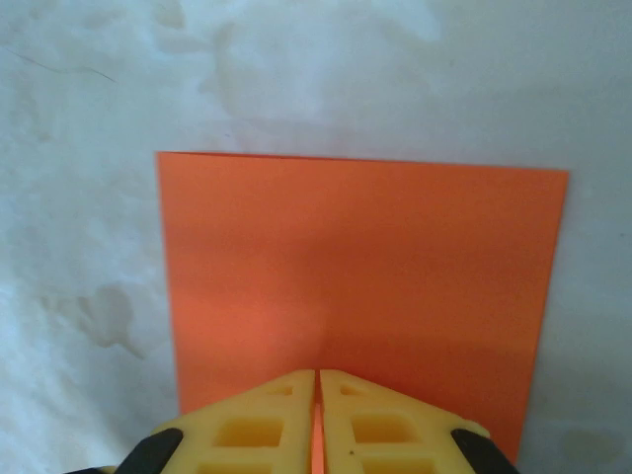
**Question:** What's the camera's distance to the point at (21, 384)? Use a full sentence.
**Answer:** The range from the camera to the point at (21, 384) is 8.2 inches.

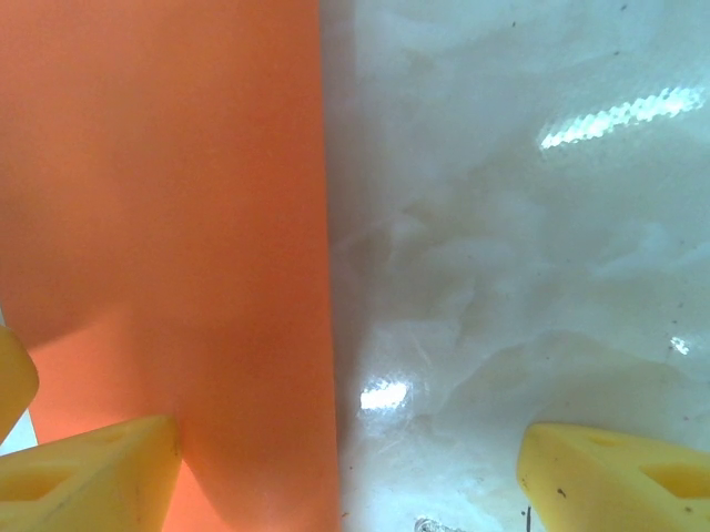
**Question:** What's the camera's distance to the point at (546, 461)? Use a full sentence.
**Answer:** The range from the camera to the point at (546, 461) is 3.4 inches.

